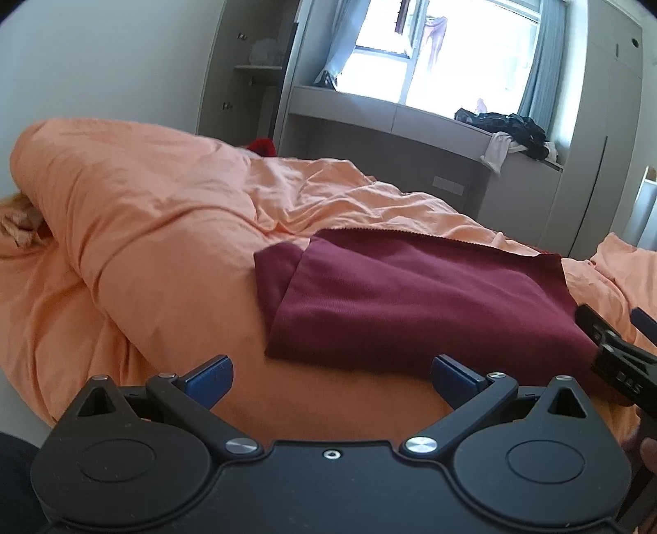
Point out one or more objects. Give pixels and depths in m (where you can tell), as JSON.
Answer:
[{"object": "dark red garment", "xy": [410, 304]}, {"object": "orange duvet", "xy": [164, 214], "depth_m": 0.296}]

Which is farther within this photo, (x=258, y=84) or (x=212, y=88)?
(x=258, y=84)

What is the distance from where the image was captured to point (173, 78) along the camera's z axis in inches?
51.73

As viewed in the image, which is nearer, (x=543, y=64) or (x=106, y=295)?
(x=106, y=295)

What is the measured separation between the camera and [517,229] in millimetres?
1710

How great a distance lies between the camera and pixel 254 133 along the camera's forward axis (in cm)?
227.2

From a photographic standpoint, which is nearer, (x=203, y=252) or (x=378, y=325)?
(x=378, y=325)

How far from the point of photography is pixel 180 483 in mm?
45

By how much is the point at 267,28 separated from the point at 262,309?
8.346 feet

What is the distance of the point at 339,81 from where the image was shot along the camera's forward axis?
2035mm

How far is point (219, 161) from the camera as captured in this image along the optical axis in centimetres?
73.4

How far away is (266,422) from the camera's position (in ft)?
0.667

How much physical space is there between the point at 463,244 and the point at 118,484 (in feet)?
1.460

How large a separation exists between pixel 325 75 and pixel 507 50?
157.0cm

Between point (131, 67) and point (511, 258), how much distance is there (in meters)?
1.812

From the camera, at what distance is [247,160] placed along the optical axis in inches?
33.39

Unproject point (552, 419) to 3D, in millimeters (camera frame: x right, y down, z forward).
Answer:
(58, 35, 61)

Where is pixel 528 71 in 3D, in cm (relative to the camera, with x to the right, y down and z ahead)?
(157.7, -174.1, 166.5)
